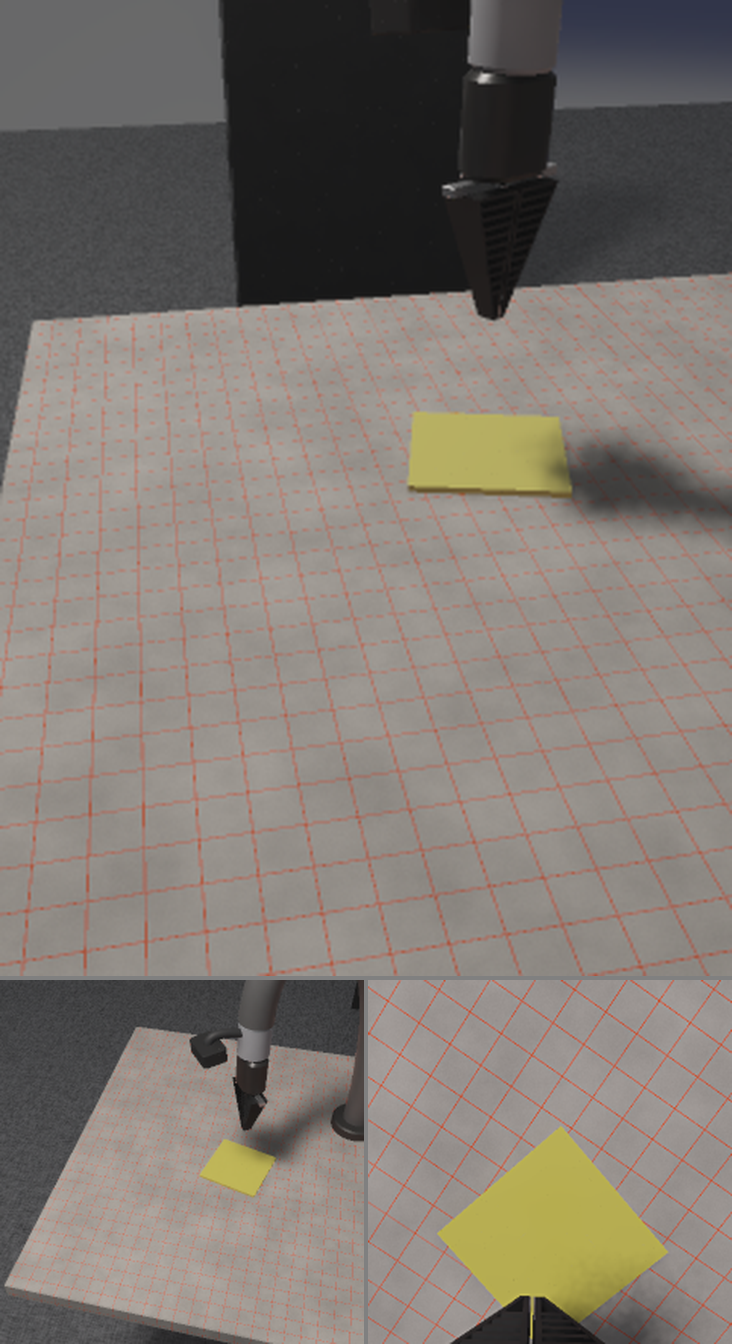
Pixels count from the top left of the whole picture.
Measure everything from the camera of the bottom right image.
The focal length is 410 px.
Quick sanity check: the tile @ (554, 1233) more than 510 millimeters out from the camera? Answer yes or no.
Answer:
no
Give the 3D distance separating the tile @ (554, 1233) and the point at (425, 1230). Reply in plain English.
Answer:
83 millimeters
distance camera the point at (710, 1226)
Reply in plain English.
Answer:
257 millimeters.
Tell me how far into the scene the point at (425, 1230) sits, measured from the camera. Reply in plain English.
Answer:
The camera is 257 millimeters from the point at (425, 1230).
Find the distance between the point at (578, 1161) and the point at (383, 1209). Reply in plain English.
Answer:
That's roughly 128 millimeters.
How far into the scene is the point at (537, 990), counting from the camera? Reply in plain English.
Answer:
That's 248 millimeters.
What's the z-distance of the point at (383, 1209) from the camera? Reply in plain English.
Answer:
257 millimeters from the camera.
